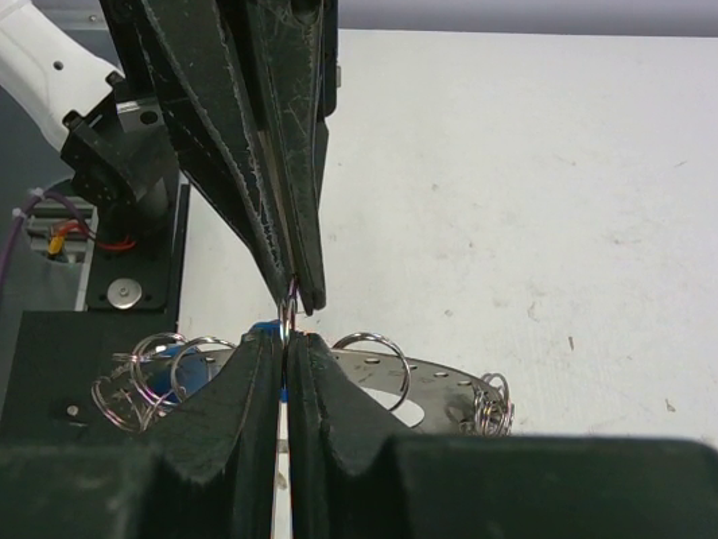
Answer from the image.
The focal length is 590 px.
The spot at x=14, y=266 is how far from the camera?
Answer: Around 49.7 cm.
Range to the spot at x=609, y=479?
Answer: Approximately 3.4 cm.
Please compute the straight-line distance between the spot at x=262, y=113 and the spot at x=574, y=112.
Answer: Best guess: 59.8 cm.
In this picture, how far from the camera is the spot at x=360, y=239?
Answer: About 55.9 cm.
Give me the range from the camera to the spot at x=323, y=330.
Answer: 51.1 cm.
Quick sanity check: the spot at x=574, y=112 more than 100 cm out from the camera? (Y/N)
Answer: N
